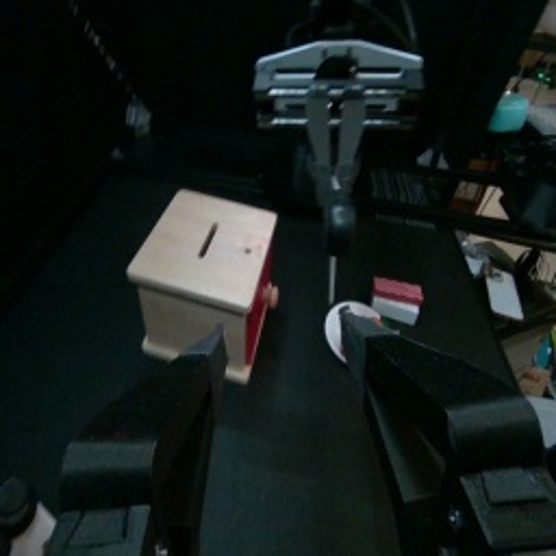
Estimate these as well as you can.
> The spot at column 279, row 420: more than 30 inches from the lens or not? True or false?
False.
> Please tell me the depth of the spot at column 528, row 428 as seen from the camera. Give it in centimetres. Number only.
7.2
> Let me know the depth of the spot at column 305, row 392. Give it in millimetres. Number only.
451
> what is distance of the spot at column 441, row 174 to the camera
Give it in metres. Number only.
0.847
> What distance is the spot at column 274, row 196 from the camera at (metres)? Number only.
0.715
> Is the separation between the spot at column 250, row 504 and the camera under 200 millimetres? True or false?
False.
